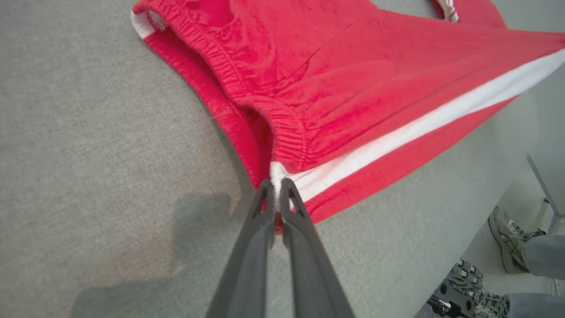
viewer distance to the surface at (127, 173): 136 mm
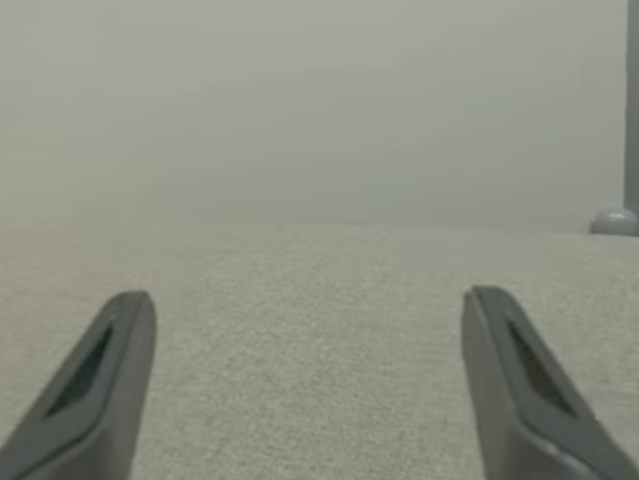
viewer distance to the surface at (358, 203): 740 mm
